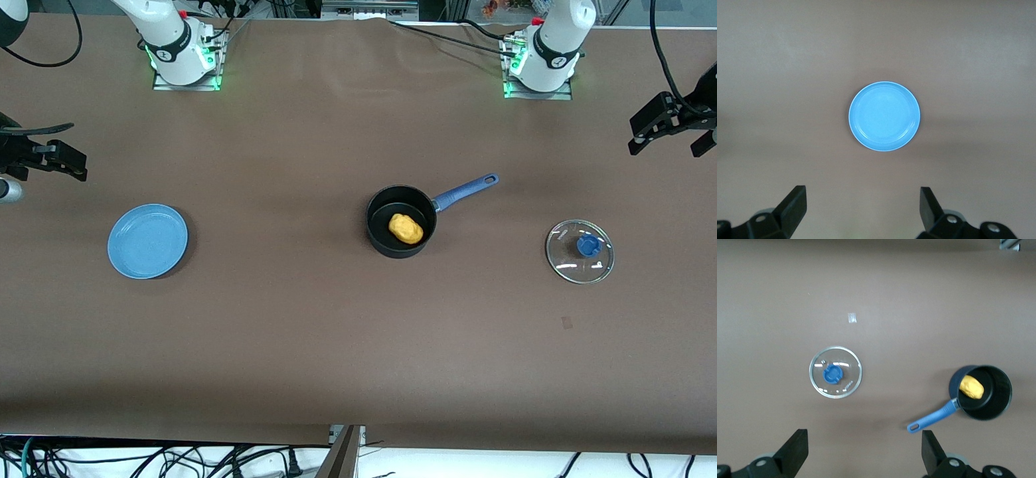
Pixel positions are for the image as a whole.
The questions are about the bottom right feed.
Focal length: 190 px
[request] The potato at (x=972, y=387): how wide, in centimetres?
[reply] roughly 8 centimetres
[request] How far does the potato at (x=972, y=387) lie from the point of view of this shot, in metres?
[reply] I'd estimate 0.61 metres.
